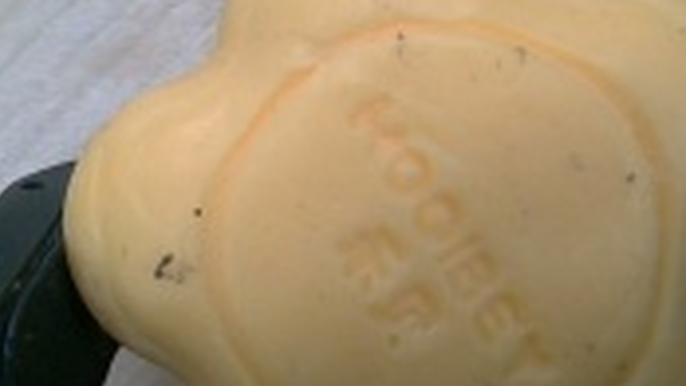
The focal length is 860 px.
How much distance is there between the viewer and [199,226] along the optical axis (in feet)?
0.198

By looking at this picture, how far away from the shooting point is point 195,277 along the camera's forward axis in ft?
0.198

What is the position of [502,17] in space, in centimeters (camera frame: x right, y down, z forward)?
(1.1, -1.3, 6.3)

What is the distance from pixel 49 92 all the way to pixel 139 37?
0.051 feet

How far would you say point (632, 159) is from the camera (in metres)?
0.061

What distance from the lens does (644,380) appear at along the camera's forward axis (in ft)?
0.208

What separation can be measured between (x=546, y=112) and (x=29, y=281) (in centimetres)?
4.3

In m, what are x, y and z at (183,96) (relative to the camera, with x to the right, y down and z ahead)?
(-0.012, -0.007, 0.065)

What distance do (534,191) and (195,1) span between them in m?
0.075

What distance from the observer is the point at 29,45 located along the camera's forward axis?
122mm

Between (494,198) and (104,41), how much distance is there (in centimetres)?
8.0

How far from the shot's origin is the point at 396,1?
0.063 meters

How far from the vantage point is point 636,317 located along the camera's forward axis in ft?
0.203

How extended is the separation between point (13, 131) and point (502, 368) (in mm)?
88

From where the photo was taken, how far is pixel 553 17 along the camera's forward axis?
64mm

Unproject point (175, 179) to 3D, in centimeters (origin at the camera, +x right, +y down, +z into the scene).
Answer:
(-1.2, -0.1, 6.2)

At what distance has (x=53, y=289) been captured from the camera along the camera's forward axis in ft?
0.241
